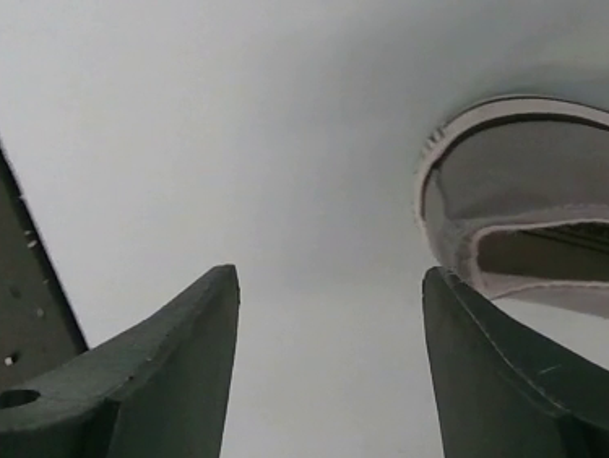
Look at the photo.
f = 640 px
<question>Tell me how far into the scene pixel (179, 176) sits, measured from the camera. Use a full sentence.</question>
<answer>From the lens, pixel (179, 176) is about 230 mm away.</answer>
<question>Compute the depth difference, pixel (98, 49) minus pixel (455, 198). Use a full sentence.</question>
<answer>Pixel (98, 49) sits deeper in the scene than pixel (455, 198), by 51 mm.</answer>
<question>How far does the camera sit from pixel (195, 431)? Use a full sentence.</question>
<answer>Measured from the camera, pixel (195, 431) is 107 mm away.</answer>
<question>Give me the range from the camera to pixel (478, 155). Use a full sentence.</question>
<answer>Seen from the camera, pixel (478, 155) lies at a depth of 182 mm.</answer>
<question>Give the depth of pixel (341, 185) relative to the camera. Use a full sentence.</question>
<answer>The depth of pixel (341, 185) is 226 mm.</answer>
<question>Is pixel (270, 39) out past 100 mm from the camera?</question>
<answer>Yes.</answer>
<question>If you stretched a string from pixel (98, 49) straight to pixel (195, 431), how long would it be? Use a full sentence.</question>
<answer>The actual distance between pixel (98, 49) and pixel (195, 431) is close to 154 mm.</answer>
